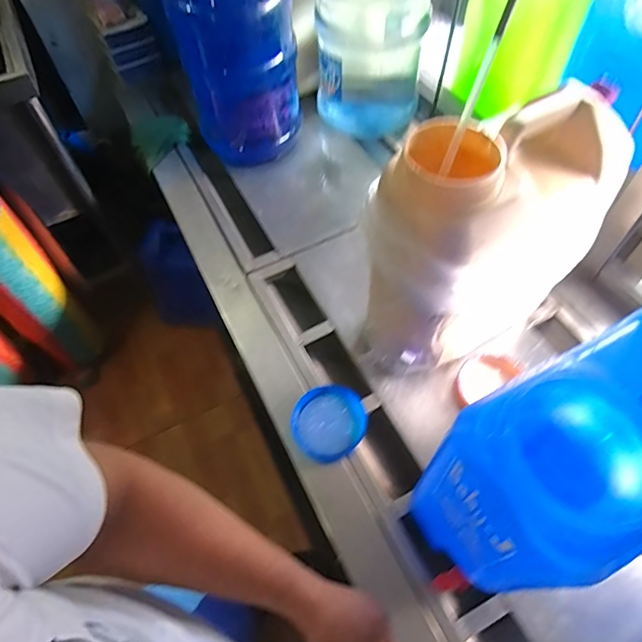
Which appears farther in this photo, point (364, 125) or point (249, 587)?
point (364, 125)

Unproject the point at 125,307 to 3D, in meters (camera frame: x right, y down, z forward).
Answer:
(-0.682, -0.049, 1.589)

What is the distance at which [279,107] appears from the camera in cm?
110.9

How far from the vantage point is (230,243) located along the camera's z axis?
1112 mm

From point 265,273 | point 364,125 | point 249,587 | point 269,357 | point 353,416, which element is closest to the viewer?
point 249,587

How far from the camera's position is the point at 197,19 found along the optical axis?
0.954m

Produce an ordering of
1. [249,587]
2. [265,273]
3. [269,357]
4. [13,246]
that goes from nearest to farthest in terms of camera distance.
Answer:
[249,587], [269,357], [265,273], [13,246]

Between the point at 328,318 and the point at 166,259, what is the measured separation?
77.1 centimetres

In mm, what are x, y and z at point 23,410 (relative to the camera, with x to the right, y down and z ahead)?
(-190, 57, 291)

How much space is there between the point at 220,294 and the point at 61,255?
63.9cm

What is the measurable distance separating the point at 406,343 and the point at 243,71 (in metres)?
0.729

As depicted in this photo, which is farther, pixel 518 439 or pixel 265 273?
pixel 265 273

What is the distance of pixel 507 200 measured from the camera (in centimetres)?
54.0

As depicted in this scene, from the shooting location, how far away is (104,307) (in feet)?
5.143

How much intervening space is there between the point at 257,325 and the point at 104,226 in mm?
1287

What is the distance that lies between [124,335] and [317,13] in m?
1.182

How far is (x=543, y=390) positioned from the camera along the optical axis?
0.365 m

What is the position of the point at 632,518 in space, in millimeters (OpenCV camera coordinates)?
(219, 139, 319)

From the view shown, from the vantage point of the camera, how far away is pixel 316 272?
3.295 feet

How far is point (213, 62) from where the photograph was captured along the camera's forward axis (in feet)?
3.316

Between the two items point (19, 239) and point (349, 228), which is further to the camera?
point (19, 239)

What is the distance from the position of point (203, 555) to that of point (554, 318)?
2.649ft

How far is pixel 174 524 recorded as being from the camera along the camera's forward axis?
1.255 ft
